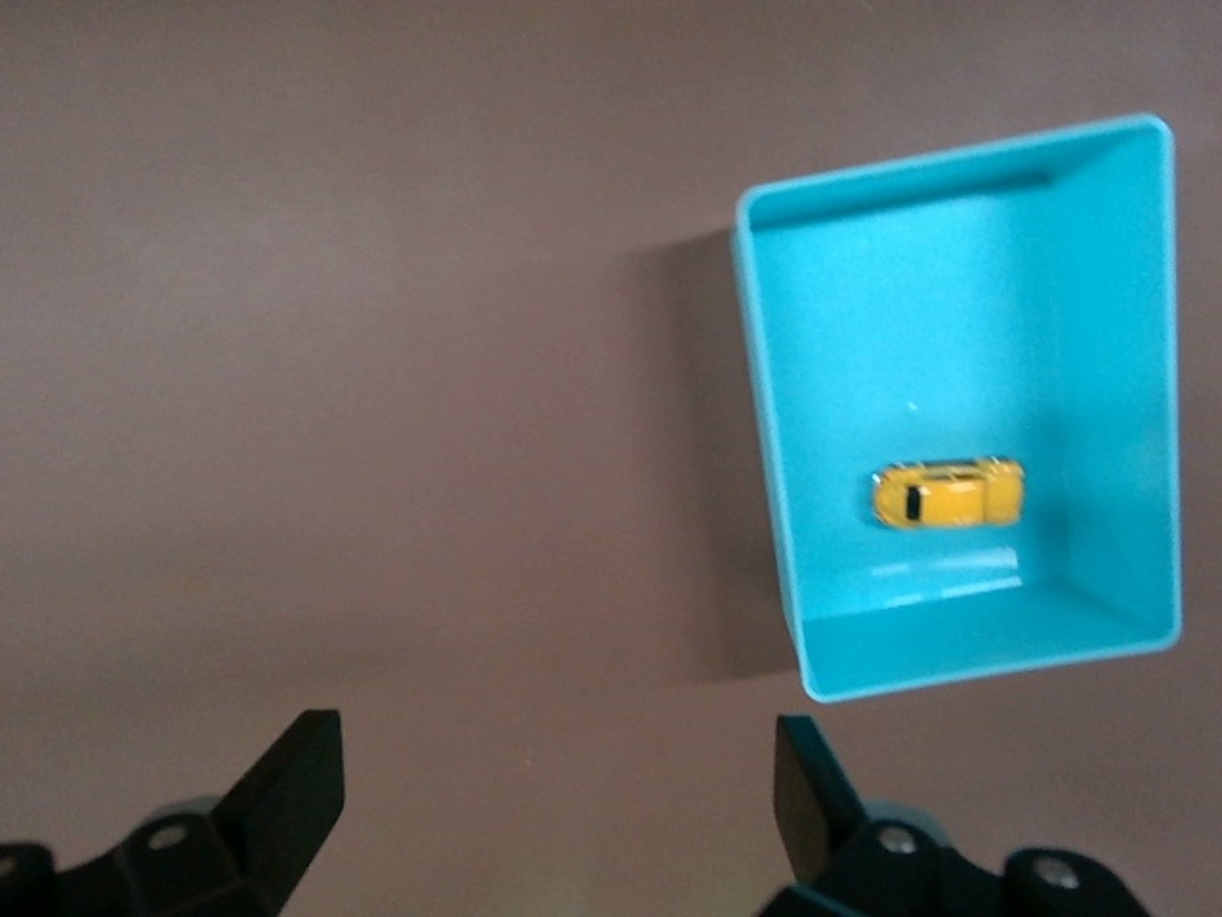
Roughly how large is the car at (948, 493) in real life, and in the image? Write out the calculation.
Actual size ~ 10.5 cm
Endpoints: (873, 498), (1023, 489)
Size in the image = sqrt((1023 - 873)**2 + (498 - 489)**2) = 150 px
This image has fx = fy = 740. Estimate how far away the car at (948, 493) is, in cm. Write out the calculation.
Depth = focal length * actual size / size in the image = 740 * 10.5 / 150 = 51.8 cm
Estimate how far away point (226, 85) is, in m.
0.498
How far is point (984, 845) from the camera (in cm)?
61.3
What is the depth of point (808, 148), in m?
0.505
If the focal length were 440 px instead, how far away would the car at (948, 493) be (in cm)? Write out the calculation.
Depth = focal length * actual size / size in the image = 440 * 10.5 / 150 = 30.8 cm
